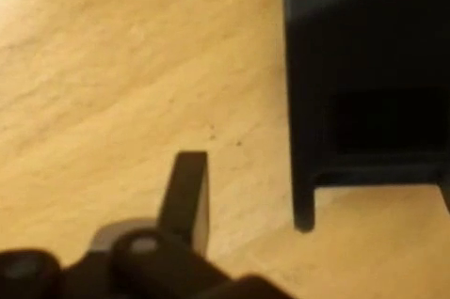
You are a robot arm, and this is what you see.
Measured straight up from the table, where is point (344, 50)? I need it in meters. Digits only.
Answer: 0.044
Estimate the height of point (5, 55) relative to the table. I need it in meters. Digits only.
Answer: 0.000
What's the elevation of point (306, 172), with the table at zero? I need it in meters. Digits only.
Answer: 0.045
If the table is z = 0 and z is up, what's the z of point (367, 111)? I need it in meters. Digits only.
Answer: 0.043
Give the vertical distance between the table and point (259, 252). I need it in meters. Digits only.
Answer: 0.000
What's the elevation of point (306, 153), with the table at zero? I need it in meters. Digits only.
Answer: 0.045
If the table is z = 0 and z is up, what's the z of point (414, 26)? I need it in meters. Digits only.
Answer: 0.044
